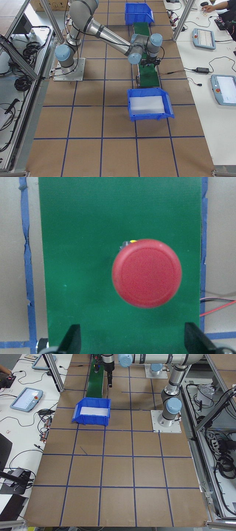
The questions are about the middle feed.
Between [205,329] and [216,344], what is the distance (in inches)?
1.15

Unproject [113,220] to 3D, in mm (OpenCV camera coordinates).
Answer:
(-5, -42, 160)

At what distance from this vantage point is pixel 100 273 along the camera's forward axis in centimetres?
16.3

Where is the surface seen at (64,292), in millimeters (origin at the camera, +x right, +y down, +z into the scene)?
(-52, 25, 162)

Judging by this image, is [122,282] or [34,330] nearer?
[122,282]

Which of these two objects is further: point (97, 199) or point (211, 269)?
point (211, 269)

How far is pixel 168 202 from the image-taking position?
15.9 cm

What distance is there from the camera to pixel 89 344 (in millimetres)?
168

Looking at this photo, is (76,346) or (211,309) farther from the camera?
(211,309)

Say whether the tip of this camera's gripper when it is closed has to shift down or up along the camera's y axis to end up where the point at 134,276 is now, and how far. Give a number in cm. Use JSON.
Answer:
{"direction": "up", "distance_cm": 4.9}

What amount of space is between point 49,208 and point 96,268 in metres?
0.069

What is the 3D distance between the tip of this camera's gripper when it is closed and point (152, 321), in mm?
22

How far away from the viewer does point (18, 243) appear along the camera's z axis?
22.9 centimetres

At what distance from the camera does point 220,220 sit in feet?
0.759

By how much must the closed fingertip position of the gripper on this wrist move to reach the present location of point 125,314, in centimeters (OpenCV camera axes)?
(-0.5, -1.0, 0.7)

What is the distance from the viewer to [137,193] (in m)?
0.159

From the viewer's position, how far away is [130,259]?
0.483 ft

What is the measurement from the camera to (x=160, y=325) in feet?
0.551

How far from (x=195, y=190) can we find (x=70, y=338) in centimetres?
16.5

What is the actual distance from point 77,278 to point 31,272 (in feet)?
0.345

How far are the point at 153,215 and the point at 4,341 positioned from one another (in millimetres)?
260

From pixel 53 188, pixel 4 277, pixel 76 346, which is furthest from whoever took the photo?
pixel 4 277

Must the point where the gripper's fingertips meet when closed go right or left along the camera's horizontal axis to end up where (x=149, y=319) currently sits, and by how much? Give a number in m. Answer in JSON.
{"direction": "right", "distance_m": 0.018}

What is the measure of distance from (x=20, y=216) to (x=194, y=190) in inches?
8.28

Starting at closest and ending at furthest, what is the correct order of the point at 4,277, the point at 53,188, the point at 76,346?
the point at 76,346 < the point at 53,188 < the point at 4,277

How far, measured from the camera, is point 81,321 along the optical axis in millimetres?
166

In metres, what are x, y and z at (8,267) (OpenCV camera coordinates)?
(-0.149, 0.002, 0.231)
